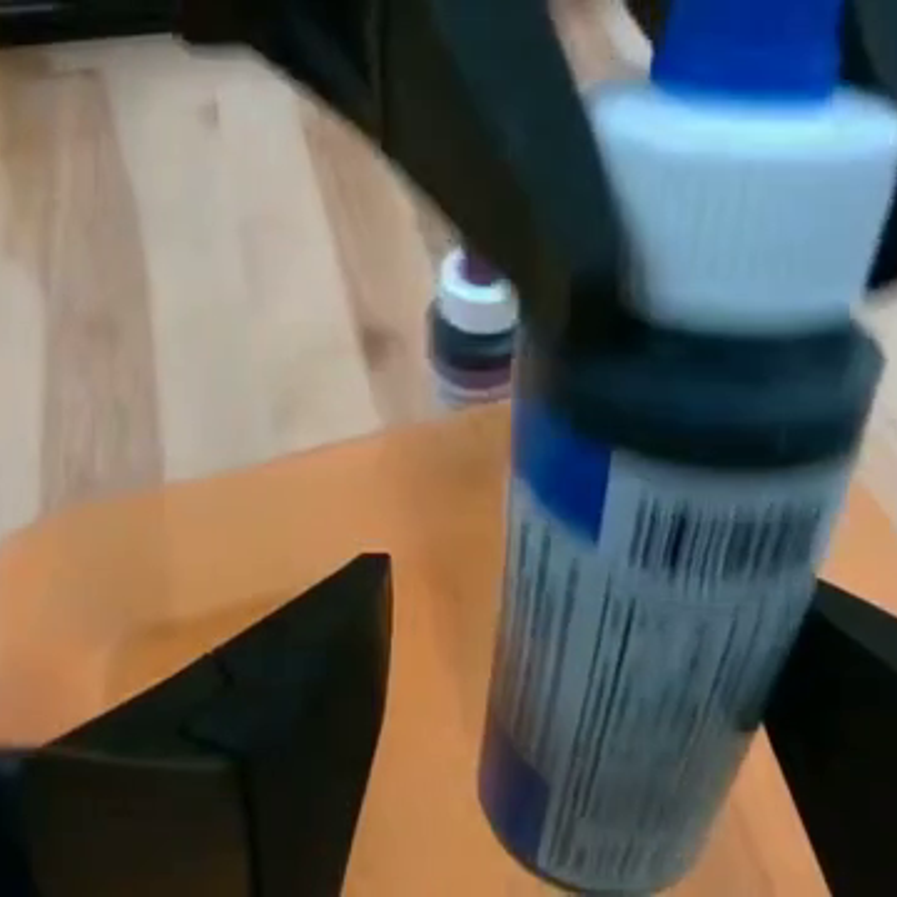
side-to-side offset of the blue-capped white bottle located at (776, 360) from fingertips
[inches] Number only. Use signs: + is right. 0.6
